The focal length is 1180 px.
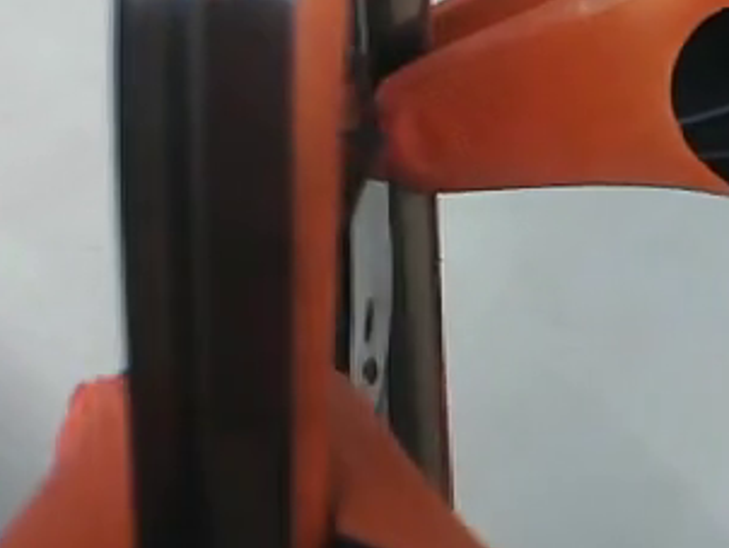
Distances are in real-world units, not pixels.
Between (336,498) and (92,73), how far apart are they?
41.2cm

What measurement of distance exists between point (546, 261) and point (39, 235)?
0.238 metres

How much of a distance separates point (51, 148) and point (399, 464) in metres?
0.373

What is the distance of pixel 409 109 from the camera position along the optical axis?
0.674 ft

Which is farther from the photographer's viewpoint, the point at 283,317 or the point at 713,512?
the point at 713,512

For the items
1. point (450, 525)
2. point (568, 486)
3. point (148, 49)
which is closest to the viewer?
point (148, 49)

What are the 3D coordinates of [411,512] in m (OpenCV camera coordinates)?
(0.003, 0.017, 0.091)

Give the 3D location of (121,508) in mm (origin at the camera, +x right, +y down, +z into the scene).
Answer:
(-18, 17, 89)

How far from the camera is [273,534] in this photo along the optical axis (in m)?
0.078

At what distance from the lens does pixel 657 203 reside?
61.8 centimetres

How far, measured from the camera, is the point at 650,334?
22.00 inches

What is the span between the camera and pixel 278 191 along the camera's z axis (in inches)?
2.79

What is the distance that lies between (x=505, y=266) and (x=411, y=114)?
0.336 meters

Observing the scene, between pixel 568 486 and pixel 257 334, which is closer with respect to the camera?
pixel 257 334

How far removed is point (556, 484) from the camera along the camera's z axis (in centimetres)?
48.2

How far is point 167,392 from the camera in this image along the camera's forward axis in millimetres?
76

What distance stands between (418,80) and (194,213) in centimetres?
13.8

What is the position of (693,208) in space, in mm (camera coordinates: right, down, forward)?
(166, -35, 632)

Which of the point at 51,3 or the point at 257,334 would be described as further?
the point at 51,3

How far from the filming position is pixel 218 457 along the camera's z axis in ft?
0.251

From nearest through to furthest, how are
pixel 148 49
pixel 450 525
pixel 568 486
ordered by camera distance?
pixel 148 49 < pixel 450 525 < pixel 568 486

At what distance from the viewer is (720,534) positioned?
1.672ft
